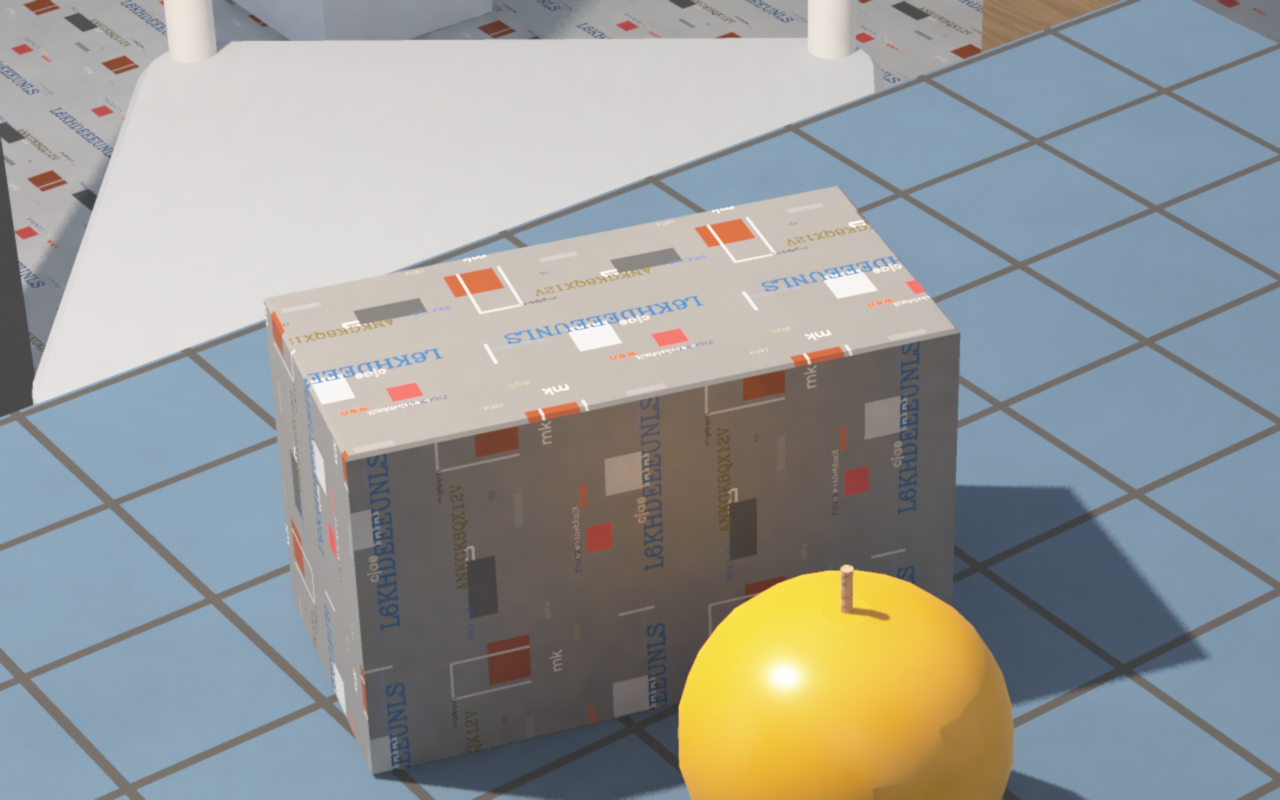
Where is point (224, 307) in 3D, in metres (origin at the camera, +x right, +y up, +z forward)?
(-0.217, 0.048, 1.782)

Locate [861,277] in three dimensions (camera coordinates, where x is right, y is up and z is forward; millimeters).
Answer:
(49, 27, 749)

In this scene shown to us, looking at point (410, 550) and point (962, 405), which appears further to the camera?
point (962, 405)

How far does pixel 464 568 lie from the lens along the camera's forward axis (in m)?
0.718

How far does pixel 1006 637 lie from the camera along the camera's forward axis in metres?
0.776

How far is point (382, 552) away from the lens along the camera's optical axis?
0.709 meters

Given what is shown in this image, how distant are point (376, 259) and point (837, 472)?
110.1 cm

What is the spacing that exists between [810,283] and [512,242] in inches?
7.85

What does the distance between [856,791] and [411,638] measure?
11.1cm

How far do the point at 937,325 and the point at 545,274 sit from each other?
88 millimetres

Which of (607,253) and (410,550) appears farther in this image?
(607,253)

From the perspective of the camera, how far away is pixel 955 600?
78.8 cm

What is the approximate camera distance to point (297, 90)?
198.7 cm

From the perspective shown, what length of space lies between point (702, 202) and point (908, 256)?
6.4cm

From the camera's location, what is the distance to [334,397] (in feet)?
2.341

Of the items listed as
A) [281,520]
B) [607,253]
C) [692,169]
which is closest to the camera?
[607,253]

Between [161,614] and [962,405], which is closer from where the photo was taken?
[161,614]

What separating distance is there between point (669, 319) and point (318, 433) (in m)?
0.080

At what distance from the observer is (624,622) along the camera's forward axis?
74.0cm

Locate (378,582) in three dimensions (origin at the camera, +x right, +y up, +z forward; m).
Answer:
(-0.055, -0.038, 0.713)

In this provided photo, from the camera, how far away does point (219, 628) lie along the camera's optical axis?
786mm

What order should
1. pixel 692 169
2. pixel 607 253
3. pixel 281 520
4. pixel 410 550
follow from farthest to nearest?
pixel 692 169 → pixel 281 520 → pixel 607 253 → pixel 410 550

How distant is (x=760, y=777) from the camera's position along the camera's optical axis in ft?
2.193
